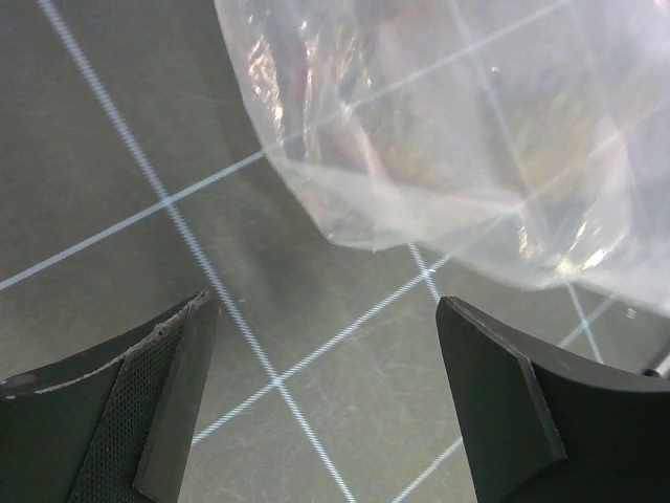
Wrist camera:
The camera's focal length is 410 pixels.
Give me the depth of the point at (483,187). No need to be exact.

11 in

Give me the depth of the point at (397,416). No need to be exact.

10 in

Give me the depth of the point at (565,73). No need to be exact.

12 in

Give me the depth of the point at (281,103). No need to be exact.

9 in

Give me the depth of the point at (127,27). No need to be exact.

7 in

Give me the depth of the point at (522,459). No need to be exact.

3 in

